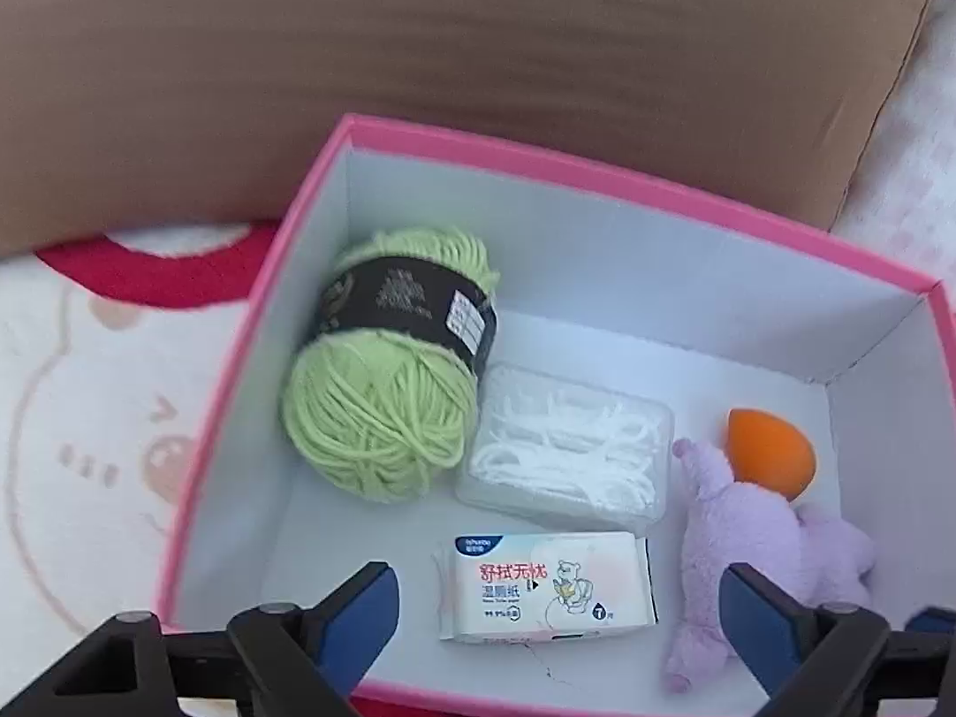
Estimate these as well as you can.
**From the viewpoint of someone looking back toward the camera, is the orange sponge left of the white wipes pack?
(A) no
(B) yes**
B

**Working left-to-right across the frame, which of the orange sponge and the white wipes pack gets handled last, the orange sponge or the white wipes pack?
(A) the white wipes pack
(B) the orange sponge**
B

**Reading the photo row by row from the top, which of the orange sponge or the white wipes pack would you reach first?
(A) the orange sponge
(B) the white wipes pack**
A

